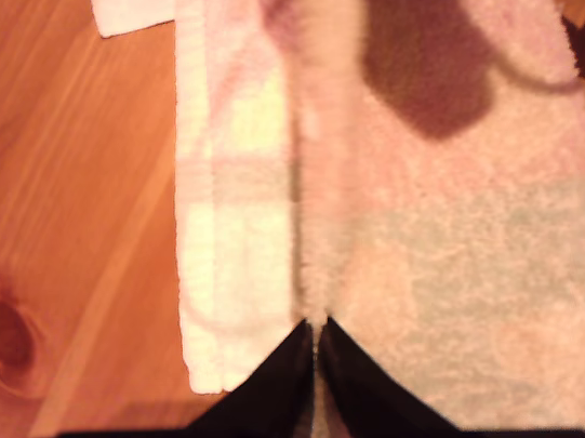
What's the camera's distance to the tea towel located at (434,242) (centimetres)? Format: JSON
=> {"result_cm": 15.2}
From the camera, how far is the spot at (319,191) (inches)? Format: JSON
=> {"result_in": 6.3}
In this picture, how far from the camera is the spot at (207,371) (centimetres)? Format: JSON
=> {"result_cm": 17.1}
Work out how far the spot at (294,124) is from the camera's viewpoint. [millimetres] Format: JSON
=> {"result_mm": 166}
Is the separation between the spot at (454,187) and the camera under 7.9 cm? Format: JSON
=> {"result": false}
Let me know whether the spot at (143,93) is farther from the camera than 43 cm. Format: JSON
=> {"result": false}
